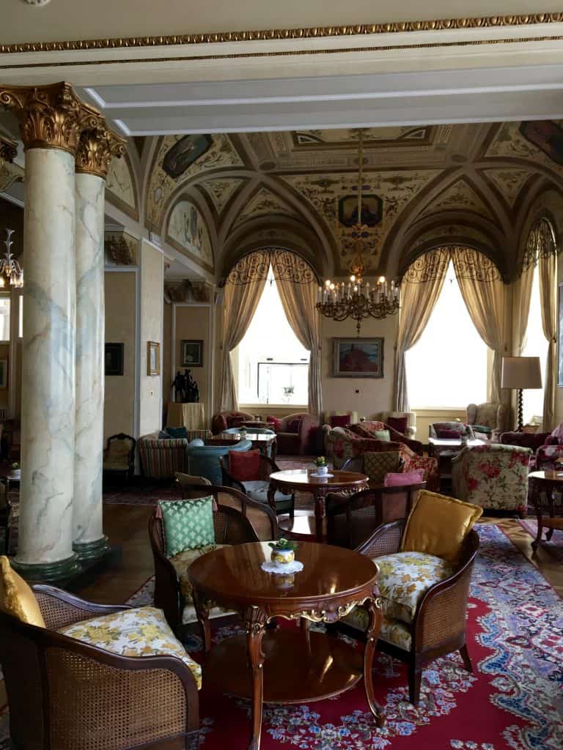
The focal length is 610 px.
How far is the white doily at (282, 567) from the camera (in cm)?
301.6
